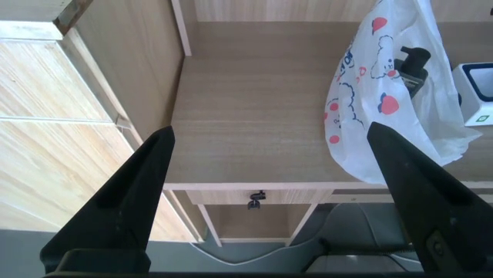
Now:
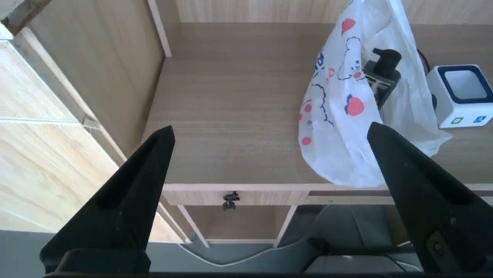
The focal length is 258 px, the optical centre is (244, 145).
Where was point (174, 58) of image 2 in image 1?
[194, 57]
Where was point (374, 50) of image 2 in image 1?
[402, 49]
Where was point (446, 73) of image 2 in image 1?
[471, 71]
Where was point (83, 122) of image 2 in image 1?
[116, 122]
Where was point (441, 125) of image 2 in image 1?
[467, 123]
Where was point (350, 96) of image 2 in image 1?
[384, 94]
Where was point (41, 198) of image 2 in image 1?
[61, 198]
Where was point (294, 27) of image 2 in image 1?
[312, 26]
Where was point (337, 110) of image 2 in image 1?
[369, 109]
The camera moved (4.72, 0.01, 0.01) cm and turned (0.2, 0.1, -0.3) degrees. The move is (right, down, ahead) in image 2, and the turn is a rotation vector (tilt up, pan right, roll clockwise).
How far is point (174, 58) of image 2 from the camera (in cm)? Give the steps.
Same point in image 1: (194, 57)
Lens distortion: small
With the camera's turn undone = (194, 57) rotated by (-0.2, -0.1, 0.3) degrees = (194, 58)
Shift in x = 194 - 174 = 20 px
Pixels from centre = 194 - 244 = -50 px
Depth = (focal length × move right - pixels from centre × move ahead) / shift = (258 × 4.72 - (-50) × 0.01) / 20 = (1217.76 - (-0.5)) / 20 = 1218.26 / 20 = 60.9 cm
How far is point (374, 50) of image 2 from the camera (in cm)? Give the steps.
Same point in image 1: (402, 49)
Lens distortion: small
With the camera's turn undone = (402, 49) rotated by (-0.2, -0.1, 0.3) degrees = (402, 51)
Shift in x = 402 - 374 = 28 px
Pixels from centre = 402 - 244 = 158 px
Depth = (focal length × move right - pixels from centre × move ahead) / shift = (258 × 4.72 - 158 × 0.01) / 28 = (1217.76 - 1.58) / 28 = 1216.18 / 28 = 43.4 cm
